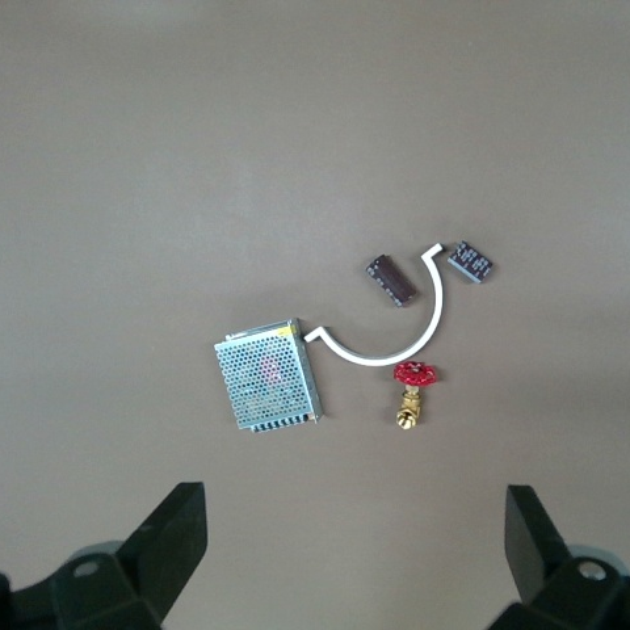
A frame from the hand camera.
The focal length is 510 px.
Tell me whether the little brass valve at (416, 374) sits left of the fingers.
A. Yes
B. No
B
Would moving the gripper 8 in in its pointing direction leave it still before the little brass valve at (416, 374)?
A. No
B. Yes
B
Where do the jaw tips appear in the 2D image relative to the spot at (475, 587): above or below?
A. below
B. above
B
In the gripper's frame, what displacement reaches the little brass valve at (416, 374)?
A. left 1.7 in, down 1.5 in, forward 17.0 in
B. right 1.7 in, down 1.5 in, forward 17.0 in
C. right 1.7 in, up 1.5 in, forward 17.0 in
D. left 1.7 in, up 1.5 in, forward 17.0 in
B
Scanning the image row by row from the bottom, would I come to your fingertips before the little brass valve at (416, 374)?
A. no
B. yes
B
